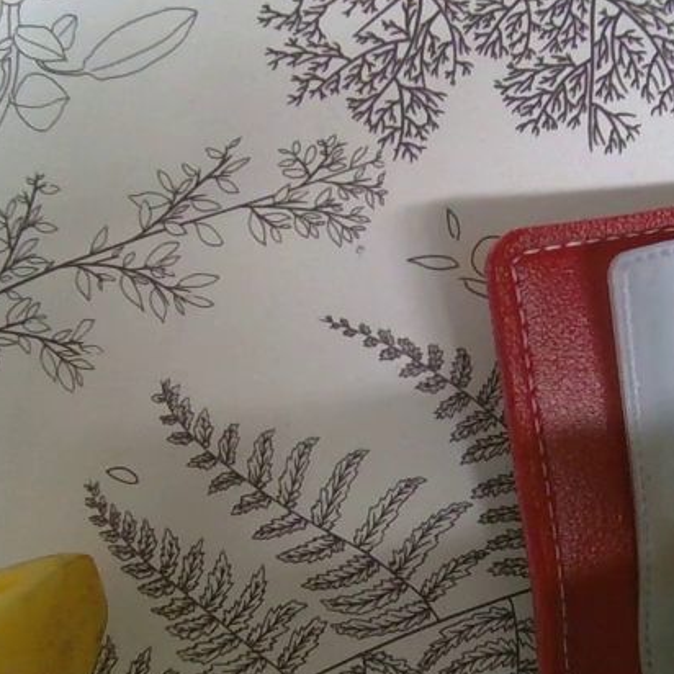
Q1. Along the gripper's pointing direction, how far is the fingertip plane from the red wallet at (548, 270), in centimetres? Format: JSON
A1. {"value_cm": 1.4}

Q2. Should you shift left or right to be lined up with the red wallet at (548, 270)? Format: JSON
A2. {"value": "right"}

